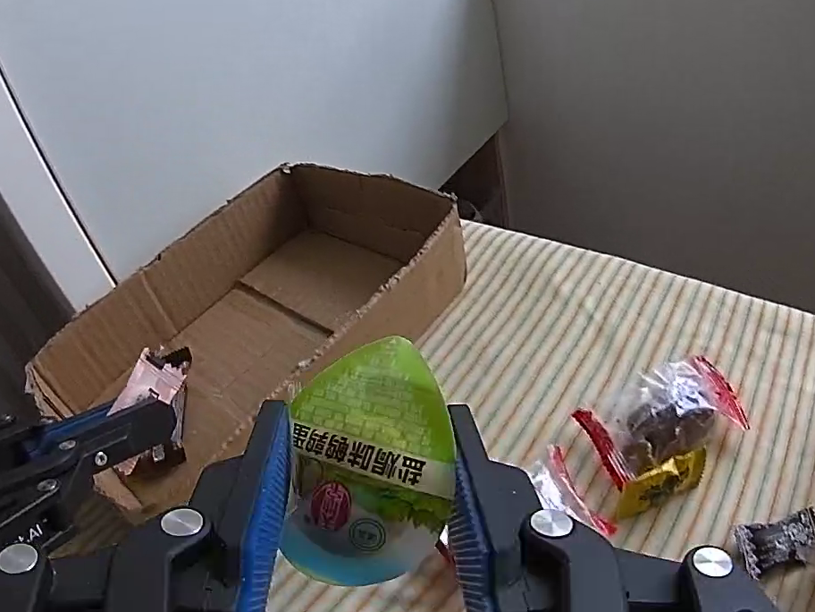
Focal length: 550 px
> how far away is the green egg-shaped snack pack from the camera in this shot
It's roughly 10.2 centimeters from the lens.
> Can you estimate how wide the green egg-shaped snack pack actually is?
I'd say 3.2 centimeters.
